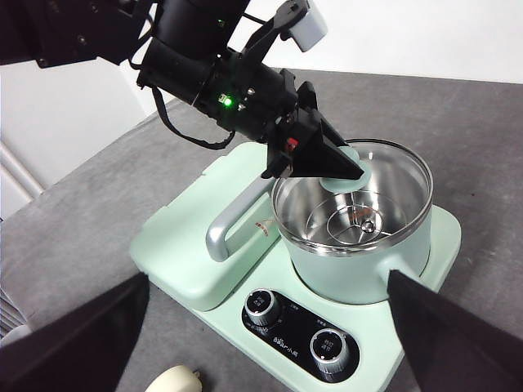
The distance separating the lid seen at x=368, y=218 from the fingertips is 11 inches.
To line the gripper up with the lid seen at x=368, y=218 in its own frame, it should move 4 inches right and 4 inches down.
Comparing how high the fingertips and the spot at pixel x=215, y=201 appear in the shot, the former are lower.
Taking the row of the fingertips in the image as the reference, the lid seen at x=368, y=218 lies above it.
